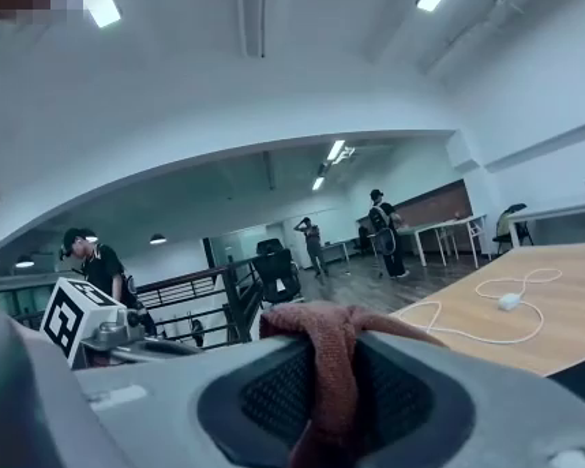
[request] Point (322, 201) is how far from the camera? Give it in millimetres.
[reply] 5466 mm
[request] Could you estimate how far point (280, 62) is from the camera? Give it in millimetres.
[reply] 2173 mm
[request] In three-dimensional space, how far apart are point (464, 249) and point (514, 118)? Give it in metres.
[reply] 2.466 m
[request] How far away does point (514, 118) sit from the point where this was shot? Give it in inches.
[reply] 56.3 in
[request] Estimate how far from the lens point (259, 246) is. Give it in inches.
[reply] 108.4 in
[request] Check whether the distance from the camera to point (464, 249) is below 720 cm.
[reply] yes
